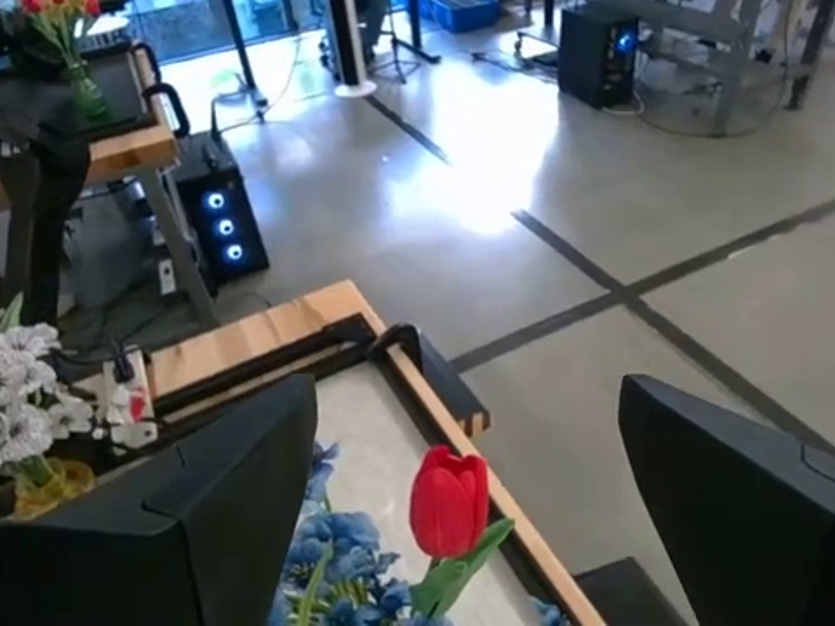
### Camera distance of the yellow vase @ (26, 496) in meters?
Roughly 0.551 m from the viewpoint.

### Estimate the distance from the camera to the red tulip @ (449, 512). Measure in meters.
Its depth is about 0.213 m.

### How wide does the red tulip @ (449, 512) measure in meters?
Approximately 0.030 m.

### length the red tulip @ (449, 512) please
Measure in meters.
Approximately 0.043 m.

